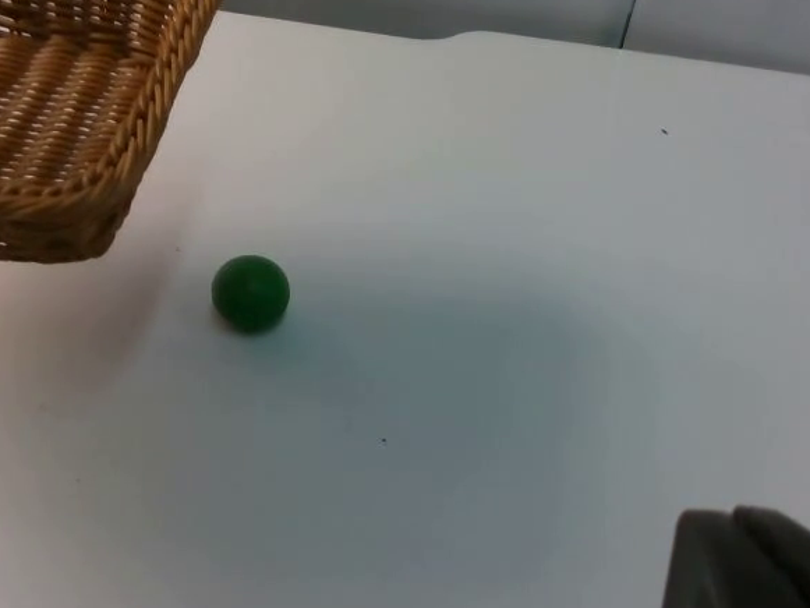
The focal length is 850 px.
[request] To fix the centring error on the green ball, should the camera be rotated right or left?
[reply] Left
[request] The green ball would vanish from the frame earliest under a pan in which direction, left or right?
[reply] Right
